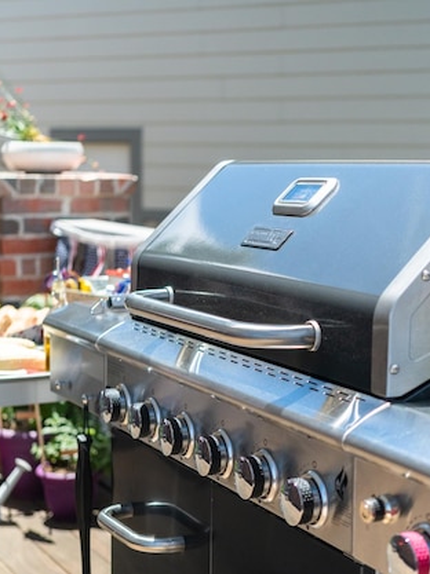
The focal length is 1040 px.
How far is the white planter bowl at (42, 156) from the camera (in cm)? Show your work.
Opposite edges: (0, 155), (85, 157)
Physical size ≈ 34.0 cm
Apparent size = √((85 − 0)² + (157 − 155)²) = 85 px
Depth = focal length × physical size ÷ apparent size = 1040 × 34.0 ÷ 85 = 416.0 cm
